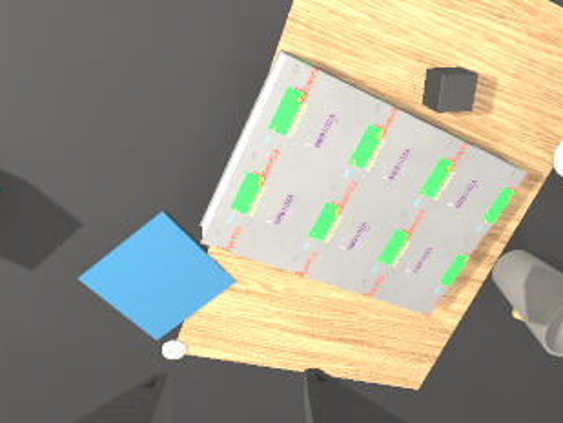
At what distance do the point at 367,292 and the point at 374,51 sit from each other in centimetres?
21.5

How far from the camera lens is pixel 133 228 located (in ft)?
1.369

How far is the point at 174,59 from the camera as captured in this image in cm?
36.1

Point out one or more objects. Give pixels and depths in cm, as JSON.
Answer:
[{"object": "book", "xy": [354, 190], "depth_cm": 40.1}, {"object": "tile", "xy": [157, 276], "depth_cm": 43.8}, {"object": "cube", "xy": [449, 90], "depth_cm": 37.7}, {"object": "coin", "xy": [174, 349], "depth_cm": 47.9}]

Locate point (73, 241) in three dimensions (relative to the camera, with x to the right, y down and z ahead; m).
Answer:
(-0.179, 0.026, 0.413)

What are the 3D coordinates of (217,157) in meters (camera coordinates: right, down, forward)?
(-0.054, -0.045, 0.402)

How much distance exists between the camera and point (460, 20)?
1.262 ft

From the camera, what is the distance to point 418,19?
378 millimetres

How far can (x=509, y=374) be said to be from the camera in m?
0.591

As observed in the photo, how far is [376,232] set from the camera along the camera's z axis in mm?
423

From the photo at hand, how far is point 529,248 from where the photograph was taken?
1.661 feet

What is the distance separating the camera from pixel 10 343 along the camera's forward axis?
1.467ft
